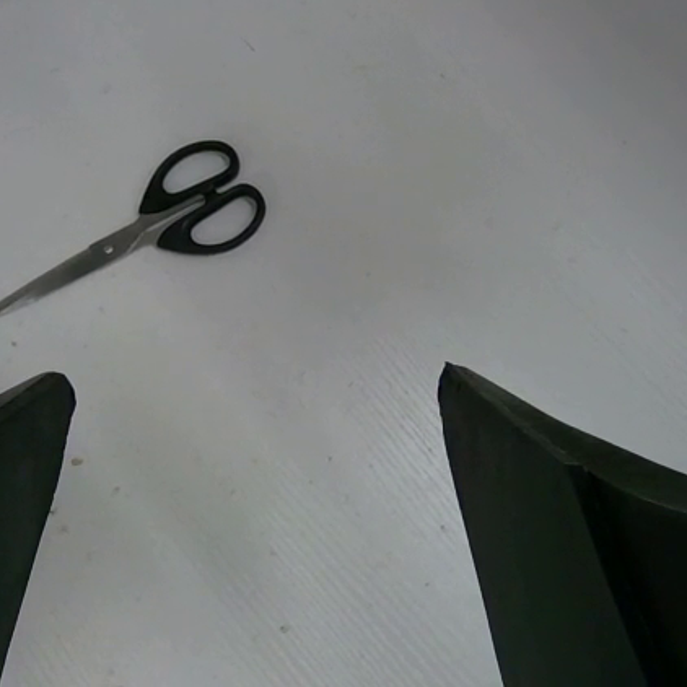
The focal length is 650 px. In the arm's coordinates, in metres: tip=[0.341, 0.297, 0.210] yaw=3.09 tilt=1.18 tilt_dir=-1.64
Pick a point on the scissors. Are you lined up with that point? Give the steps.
Scissors: pixel (144, 222)
Spot straight below the gripper: (259, 447)
Error right in the picture ≈ -0.062 m
Error up in the picture ≈ 0.120 m
Picture right, in the arm's axes = (cos(yaw), sin(yaw)) = (cos(3.09), sin(3.09)) = (-0.999, 0.052)
Picture up, in the arm's axes = (-sin(yaw), cos(yaw)) = (-0.052, -0.999)
Move = error right · picture right + error up · picture up = -0.062 · (-0.999, 0.052) + 0.120 · (-0.052, -0.999) = (0.056, -0.123) m
Target = tip + move = (0.341, 0.297) + (0.056, -0.123) = (0.397, 0.174) m
Distance to move = √(0.056² + (-0.123)²) = 0.135 m
Lined up (within 0.02 m)? 0.135 ≥ 0.02, so no
